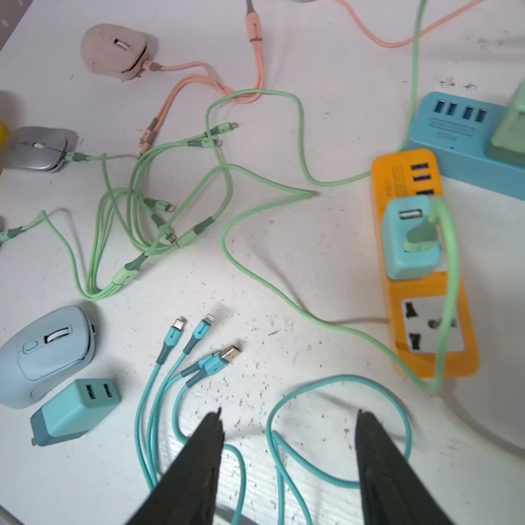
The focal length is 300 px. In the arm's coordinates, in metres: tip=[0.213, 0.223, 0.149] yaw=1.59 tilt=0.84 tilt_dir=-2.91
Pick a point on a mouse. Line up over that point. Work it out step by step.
Mouse: pixel (50, 348)
Where the gripper would land: (331, 399)
Gap right in the image ~ -0.241 m
Gap up in the image ~ 0.034 m
Image right, in the arm's axes = (cos(yaw), sin(yaw)) = (cos(1.59), sin(1.59)) = (-0.019, 1.000)
Image up, in the arm's axes = (-sin(yaw), cos(yaw)) = (-1.000, -0.019)
Move = gap right * image right + gap up * image up = -0.241 * (-0.019, 1.000) + 0.034 * (-1.000, -0.019) = (-0.029, -0.242) m
Goal = tip + move = (0.213, 0.223) + (-0.029, -0.242) = (0.184, -0.019) m
Length of the move = sqrt((-0.029)**2 + (-0.242)**2) = 0.244 m
Already lined up (within 0.02 m)? 0.244 >= 0.02, so no
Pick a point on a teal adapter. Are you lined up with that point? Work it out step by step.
Teal adapter: pixel (87, 400)
Where the gripper would land: (331, 399)
Gap right in the image ~ -0.188 m
Gap up in the image ~ -0.002 m
Image right, in the arm's axes = (cos(yaw), sin(yaw)) = (cos(1.59), sin(1.59)) = (-0.019, 1.000)
Image up, in the arm's axes = (-sin(yaw), cos(yaw)) = (-1.000, -0.019)
Move = gap right * image right + gap up * image up = -0.188 * (-0.019, 1.000) + (-0.002) * (-1.000, -0.019) = (0.006, -0.188) m
Goal = tip + move = (0.213, 0.223) + (0.006, -0.188) = (0.219, 0.035) m
Length of the move = sqrt(0.006**2 + (-0.188)**2) = 0.188 m
Lined up (within 0.02 m)? 0.188 >= 0.02, so no
